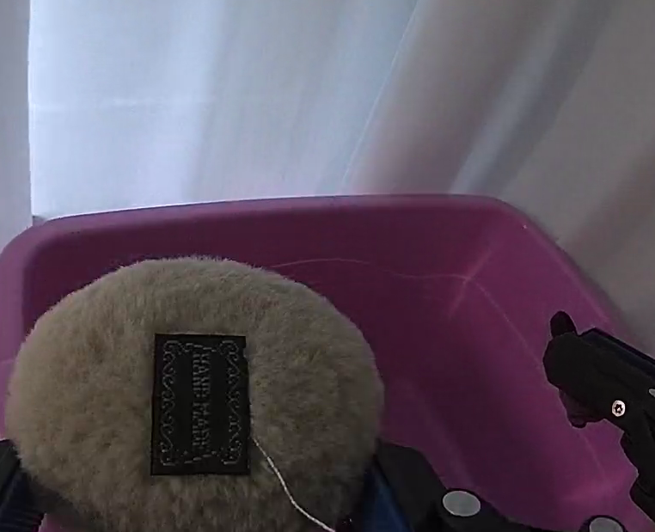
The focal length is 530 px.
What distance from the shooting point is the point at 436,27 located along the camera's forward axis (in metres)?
0.276

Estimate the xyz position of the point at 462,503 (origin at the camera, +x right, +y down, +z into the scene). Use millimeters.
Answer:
(24, 38, 79)

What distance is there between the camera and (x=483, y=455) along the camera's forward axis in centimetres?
41.2

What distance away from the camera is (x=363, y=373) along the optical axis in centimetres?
9.8

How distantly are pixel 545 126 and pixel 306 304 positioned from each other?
1.108ft

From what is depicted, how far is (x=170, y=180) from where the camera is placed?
33.4 cm

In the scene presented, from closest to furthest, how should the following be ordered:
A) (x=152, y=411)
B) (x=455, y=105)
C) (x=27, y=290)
(x=152, y=411)
(x=27, y=290)
(x=455, y=105)

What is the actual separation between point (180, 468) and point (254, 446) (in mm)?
12

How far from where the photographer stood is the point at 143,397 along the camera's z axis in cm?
7.9

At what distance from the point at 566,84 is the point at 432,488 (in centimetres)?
34.7

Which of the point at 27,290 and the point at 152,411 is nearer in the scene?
the point at 152,411

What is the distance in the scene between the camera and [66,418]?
76 millimetres

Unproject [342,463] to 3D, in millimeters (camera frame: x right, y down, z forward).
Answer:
(4, 34, 87)

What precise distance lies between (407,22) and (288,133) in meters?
0.100

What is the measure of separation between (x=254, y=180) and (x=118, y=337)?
9.21 inches

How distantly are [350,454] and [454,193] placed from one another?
32.0cm

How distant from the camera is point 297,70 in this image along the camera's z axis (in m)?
0.264

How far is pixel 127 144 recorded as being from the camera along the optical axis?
29.8cm

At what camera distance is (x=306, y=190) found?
1.087ft

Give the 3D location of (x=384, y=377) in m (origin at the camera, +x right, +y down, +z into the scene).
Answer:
(0.053, 0.099, 0.467)

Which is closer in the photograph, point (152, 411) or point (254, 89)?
point (152, 411)

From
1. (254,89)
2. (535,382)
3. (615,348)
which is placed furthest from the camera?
(535,382)

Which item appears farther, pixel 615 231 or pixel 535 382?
pixel 535 382
